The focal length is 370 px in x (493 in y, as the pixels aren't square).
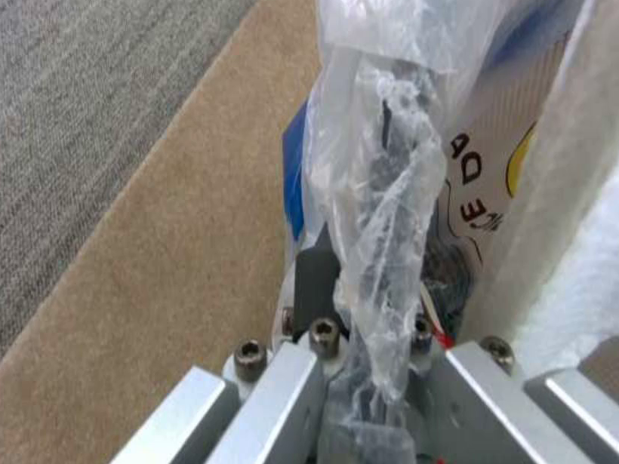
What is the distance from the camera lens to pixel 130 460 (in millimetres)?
65

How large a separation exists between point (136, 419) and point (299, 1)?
0.56 m

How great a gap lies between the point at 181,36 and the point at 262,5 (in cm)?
14.7

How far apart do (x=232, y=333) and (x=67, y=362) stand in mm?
158

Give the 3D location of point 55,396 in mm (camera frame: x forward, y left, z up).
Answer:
(336, 236, -115)

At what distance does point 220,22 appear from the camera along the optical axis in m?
0.59

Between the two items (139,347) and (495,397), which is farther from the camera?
(139,347)

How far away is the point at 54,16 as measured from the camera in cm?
50.3

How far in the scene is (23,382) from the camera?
1.101 ft

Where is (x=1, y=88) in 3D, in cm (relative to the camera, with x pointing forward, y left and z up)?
(44.6, 37.4, 13.1)

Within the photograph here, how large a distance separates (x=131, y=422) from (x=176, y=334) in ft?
0.24

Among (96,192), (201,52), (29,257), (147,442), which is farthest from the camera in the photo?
(201,52)

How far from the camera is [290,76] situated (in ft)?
1.89

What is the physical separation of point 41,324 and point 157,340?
11.2 centimetres

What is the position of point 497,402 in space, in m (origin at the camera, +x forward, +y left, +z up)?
(0.075, -0.039, -0.027)

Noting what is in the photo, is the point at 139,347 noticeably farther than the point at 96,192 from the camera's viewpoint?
No

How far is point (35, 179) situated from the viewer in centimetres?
41.9

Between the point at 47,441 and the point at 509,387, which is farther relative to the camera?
the point at 47,441

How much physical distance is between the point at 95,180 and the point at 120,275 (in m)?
0.10

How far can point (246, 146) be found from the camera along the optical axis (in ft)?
1.65

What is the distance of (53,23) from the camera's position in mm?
499

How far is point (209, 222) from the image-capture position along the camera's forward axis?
446mm

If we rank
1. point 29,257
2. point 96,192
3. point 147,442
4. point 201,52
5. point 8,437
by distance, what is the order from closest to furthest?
point 147,442
point 8,437
point 29,257
point 96,192
point 201,52
